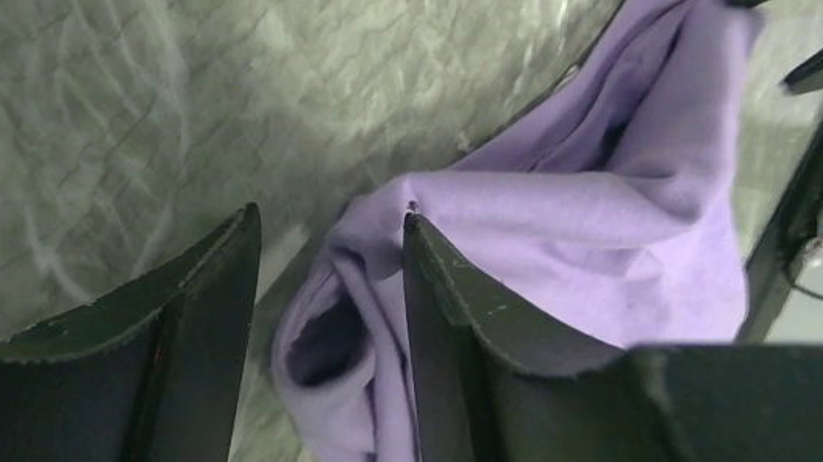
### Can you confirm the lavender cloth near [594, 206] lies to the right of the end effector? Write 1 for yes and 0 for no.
1

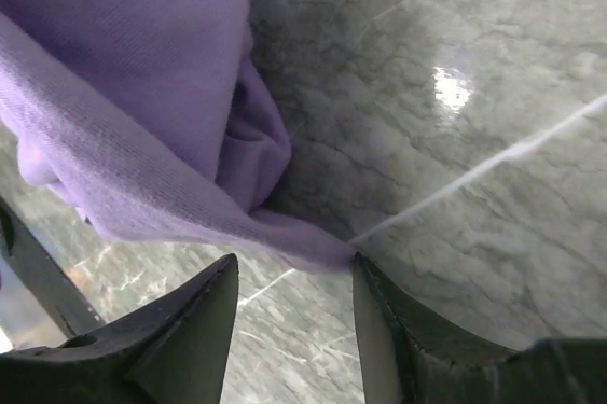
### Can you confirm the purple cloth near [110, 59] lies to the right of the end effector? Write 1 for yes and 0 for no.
0

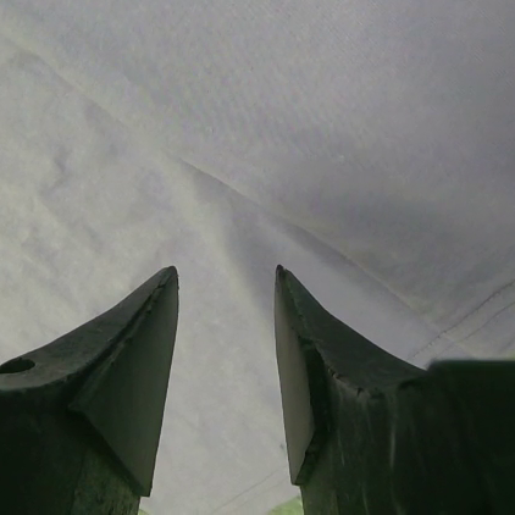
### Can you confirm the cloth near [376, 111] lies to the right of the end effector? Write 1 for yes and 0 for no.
1

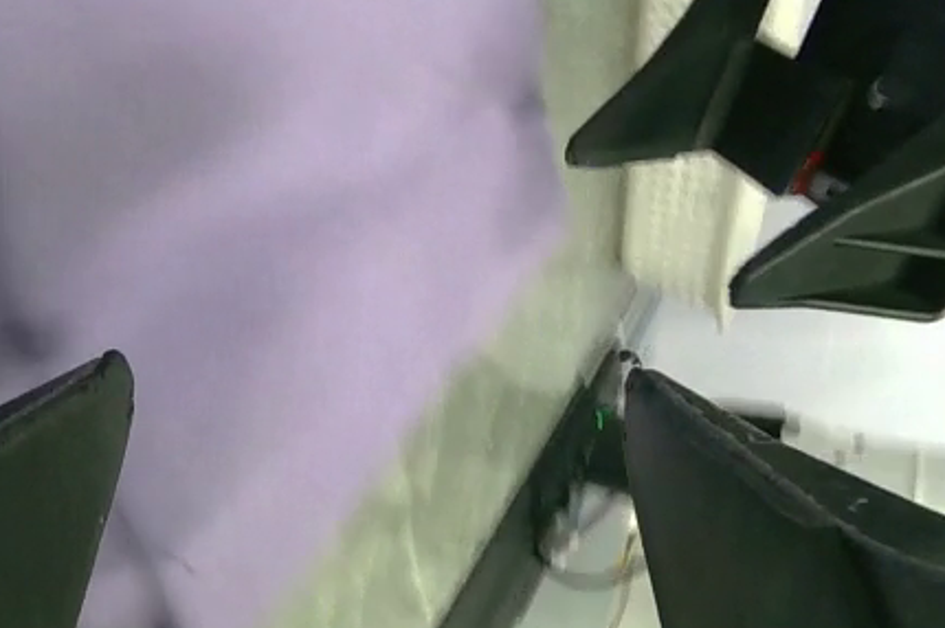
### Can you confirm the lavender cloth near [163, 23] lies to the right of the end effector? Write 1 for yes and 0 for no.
0

